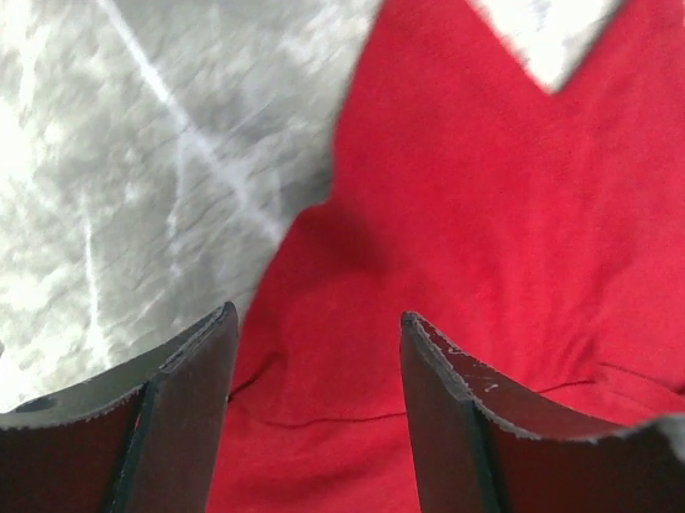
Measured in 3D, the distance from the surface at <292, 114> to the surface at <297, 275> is 6 cm.
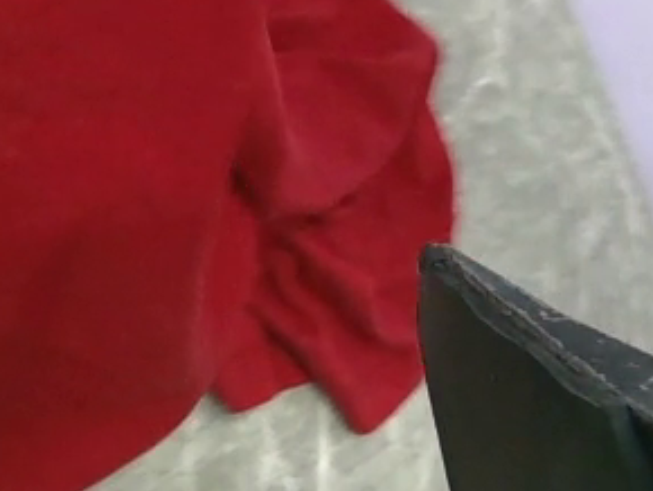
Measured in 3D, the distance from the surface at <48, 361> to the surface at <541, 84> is 55 cm.
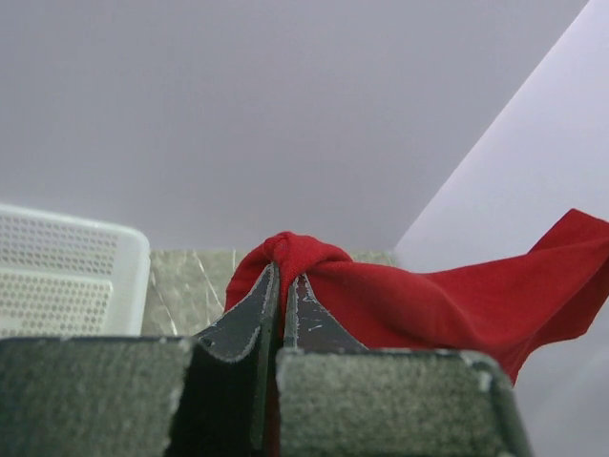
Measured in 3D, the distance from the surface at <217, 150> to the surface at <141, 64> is 18 cm.
